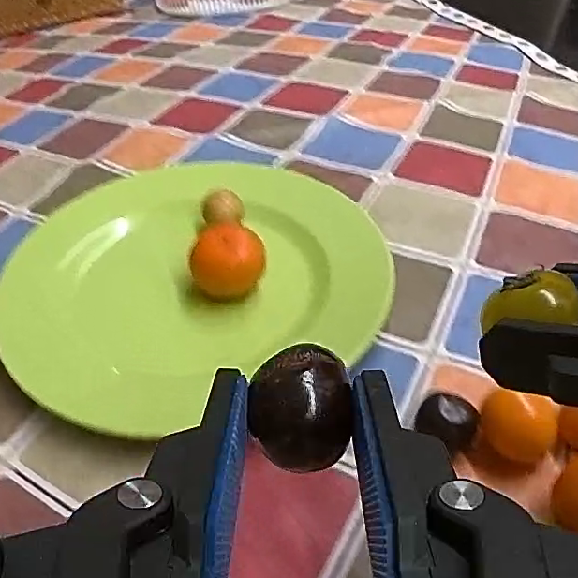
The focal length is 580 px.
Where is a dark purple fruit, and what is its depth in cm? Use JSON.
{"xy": [302, 407], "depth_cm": 11.5}
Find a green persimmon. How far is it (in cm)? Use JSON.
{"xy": [531, 303], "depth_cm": 14.2}
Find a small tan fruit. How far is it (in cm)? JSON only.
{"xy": [222, 206], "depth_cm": 34.4}
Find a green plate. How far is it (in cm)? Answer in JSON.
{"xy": [81, 317], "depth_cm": 29.6}
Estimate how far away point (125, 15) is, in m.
0.861
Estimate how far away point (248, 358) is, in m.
0.274
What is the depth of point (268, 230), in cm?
35.6
